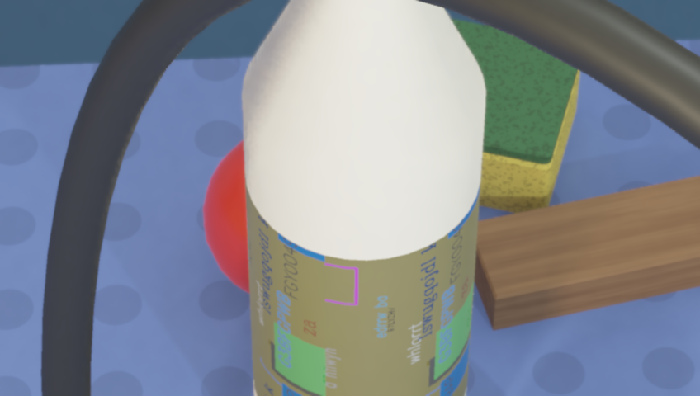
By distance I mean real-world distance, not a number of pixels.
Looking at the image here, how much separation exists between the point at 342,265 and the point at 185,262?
19.8cm

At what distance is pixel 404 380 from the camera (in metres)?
0.867

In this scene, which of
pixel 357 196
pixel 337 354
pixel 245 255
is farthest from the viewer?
pixel 245 255

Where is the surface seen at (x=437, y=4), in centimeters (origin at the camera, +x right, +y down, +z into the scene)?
(1.8, -4.0, 53.5)

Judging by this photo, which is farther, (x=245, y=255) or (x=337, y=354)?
(x=245, y=255)

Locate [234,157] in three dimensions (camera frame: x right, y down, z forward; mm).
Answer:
(-43, -15, 965)

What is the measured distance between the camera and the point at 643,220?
99.2 centimetres

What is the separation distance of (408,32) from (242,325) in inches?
9.63

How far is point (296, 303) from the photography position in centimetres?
84.1

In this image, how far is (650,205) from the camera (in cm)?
99.7

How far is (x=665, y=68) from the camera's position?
1.659ft

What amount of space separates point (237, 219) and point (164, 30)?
1.142 feet

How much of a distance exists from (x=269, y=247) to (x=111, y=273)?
0.598 ft

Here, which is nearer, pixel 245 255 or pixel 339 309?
pixel 339 309

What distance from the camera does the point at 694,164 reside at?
3.406 feet

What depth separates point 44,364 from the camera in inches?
30.25

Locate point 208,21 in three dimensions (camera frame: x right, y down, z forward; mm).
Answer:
(-33, -41, 600)

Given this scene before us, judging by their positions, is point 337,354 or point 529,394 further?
point 529,394

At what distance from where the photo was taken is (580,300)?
98.3 cm

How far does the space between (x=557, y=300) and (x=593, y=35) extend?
0.475 meters

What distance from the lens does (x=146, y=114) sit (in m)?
1.054

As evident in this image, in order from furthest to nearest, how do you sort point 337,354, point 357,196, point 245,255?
point 245,255, point 337,354, point 357,196

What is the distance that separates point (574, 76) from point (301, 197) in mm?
246
